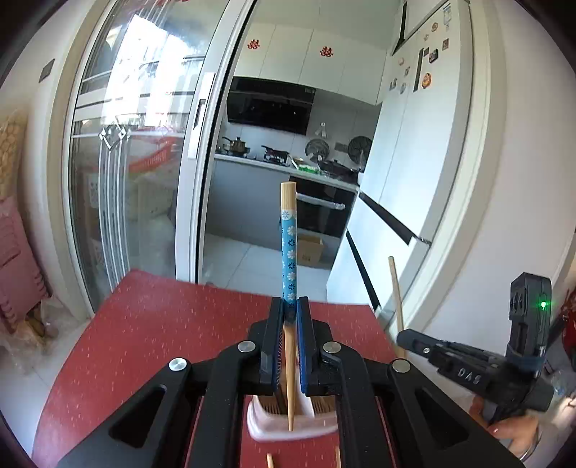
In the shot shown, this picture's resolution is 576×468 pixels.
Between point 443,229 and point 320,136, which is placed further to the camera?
point 320,136

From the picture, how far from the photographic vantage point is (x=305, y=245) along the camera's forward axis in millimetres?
1904

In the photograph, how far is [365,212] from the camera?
3.828 ft

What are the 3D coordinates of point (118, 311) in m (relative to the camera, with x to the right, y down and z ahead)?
(-0.408, 0.156, 0.392)

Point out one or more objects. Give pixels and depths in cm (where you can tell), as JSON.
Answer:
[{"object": "pink utensil holder", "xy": [257, 425], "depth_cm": 23.6}, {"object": "red speckled table", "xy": [151, 324], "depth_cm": 40.3}, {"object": "white wall", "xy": [522, 180]}, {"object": "blue flowered band", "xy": [289, 252]}, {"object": "glass sliding door", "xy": [137, 173]}]

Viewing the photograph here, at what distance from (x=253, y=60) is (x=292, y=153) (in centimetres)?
109.8

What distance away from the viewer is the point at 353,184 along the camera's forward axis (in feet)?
6.238

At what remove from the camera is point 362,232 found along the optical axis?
1.160 meters

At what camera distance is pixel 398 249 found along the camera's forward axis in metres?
0.712

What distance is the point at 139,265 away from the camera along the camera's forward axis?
679mm

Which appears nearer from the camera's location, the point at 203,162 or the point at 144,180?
the point at 203,162

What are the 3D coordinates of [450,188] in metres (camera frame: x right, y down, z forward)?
(0.474, -0.170, 0.517)

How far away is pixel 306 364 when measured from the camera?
74 millimetres

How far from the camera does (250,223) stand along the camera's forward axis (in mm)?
2053

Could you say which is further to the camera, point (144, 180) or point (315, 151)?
point (315, 151)

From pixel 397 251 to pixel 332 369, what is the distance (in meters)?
0.736

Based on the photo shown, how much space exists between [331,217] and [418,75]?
4.759ft

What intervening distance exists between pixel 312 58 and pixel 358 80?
18.38 inches
